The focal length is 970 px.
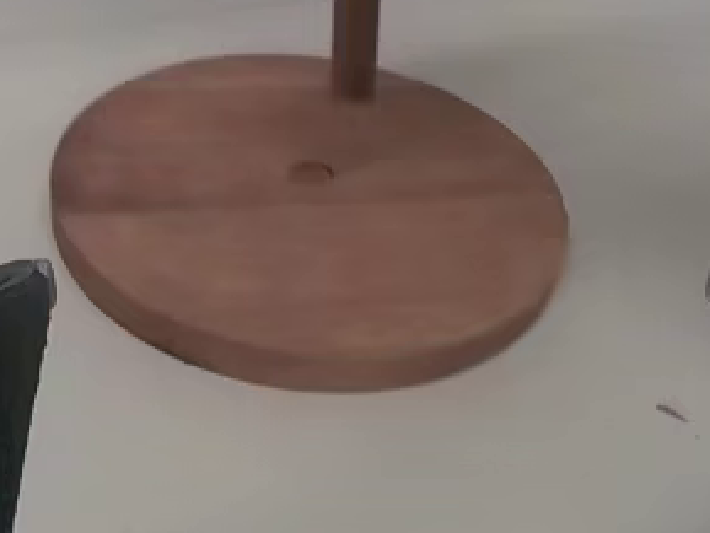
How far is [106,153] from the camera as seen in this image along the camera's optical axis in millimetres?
256

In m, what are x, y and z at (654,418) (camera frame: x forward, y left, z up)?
(0.223, -0.067, -0.034)

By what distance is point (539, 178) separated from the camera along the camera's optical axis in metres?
0.28

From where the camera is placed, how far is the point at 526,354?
0.23m

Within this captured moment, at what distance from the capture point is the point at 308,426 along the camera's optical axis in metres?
0.21

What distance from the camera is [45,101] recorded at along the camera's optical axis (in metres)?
0.29

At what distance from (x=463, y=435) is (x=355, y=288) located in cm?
4.2

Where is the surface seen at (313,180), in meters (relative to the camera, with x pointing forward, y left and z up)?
(0.261, 0.011, 0.023)

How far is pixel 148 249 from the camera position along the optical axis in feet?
0.75

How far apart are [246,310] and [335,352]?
0.073 feet

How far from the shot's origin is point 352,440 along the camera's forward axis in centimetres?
20.5

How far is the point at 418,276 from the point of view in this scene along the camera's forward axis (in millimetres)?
236

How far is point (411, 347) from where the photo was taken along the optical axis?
0.22m

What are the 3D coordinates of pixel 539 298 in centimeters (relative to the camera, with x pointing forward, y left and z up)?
(23.9, -4.4, -0.7)

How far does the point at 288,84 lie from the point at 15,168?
88 millimetres

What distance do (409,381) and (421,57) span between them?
162 millimetres
